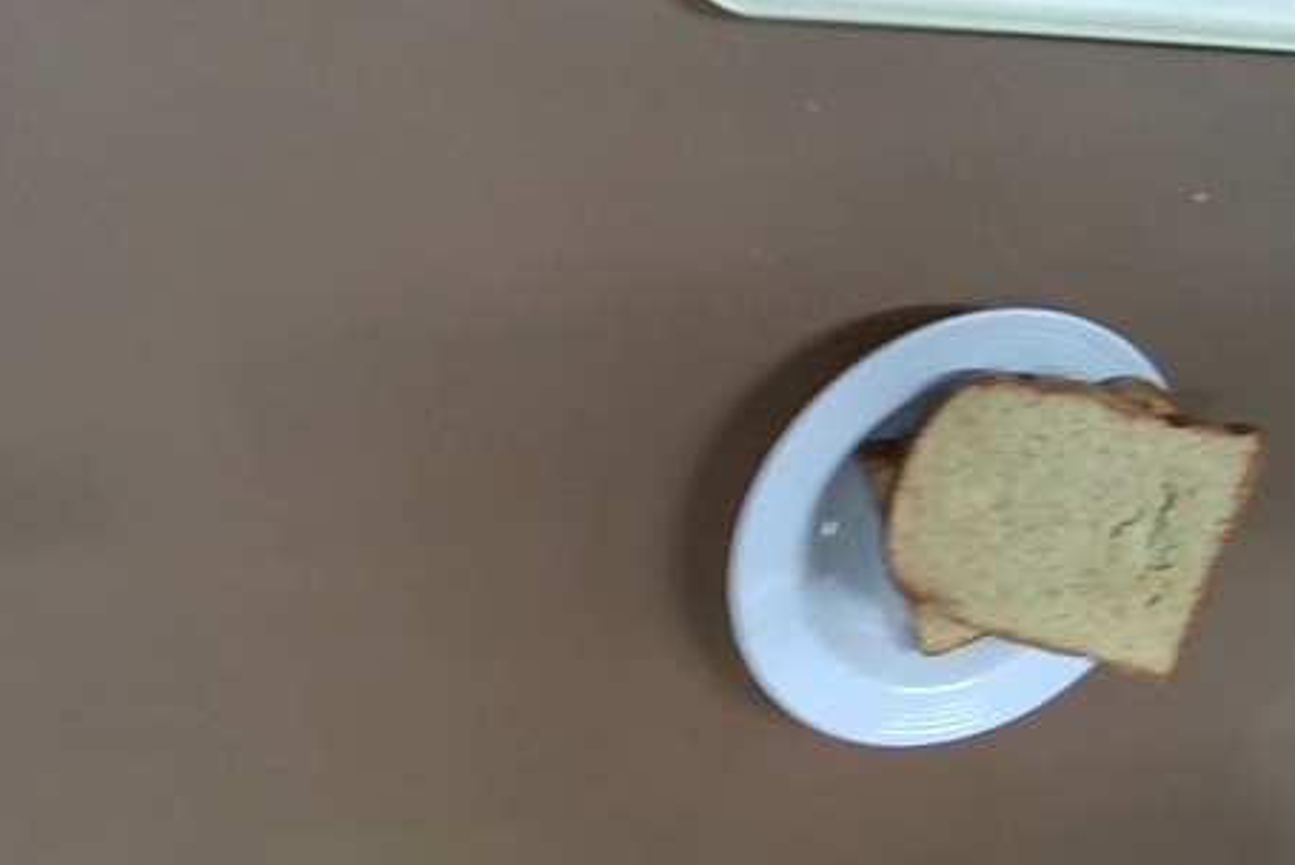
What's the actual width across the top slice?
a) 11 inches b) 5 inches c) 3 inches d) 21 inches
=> b
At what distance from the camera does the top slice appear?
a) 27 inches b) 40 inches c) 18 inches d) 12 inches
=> c
